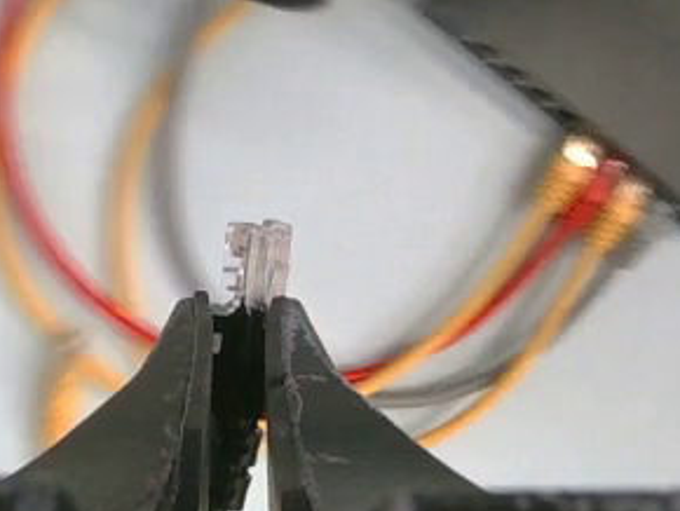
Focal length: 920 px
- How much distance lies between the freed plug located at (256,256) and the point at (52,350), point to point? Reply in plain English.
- I'd say 21 centimeters.
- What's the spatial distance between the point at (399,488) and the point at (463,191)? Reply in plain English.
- About 30 centimeters.
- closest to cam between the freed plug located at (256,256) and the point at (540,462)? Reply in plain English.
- Going with the freed plug located at (256,256).
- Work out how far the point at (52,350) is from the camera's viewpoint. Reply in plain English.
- 33 centimeters or so.
